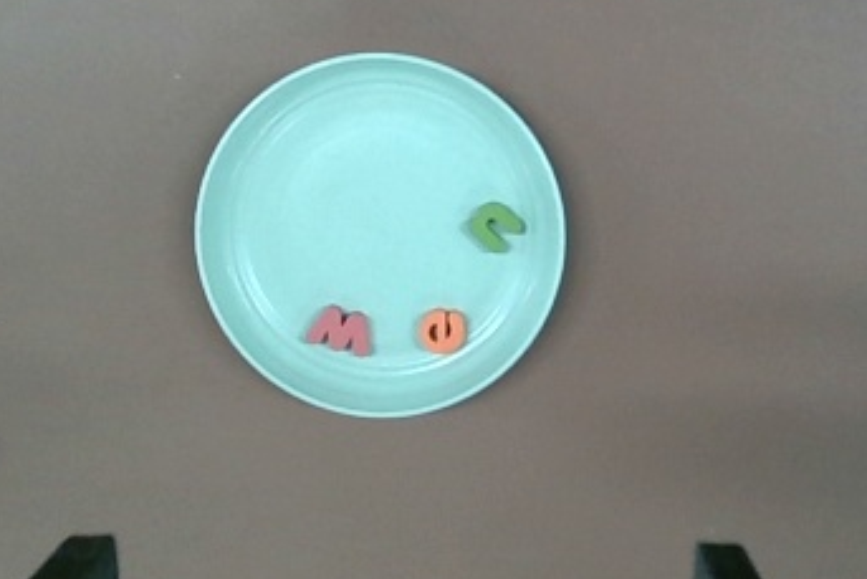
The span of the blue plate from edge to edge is 8 in.
